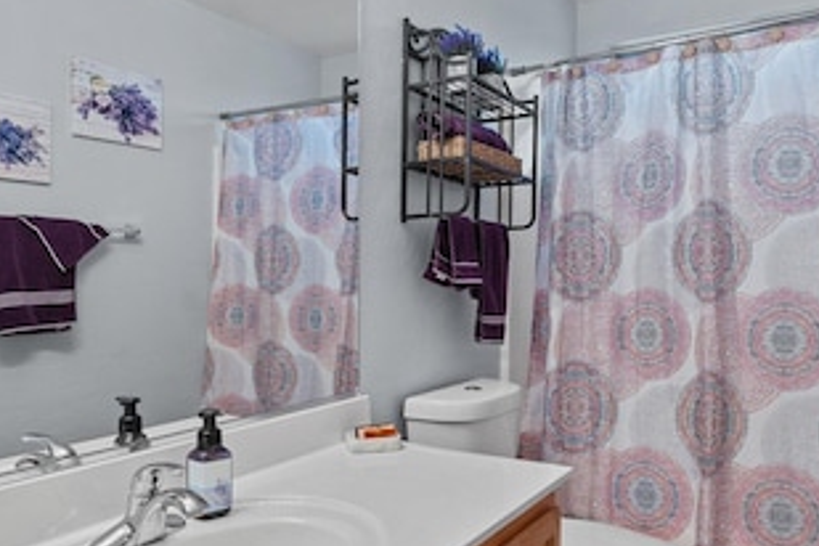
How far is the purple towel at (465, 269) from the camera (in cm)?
207.0
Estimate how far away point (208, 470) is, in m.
1.118
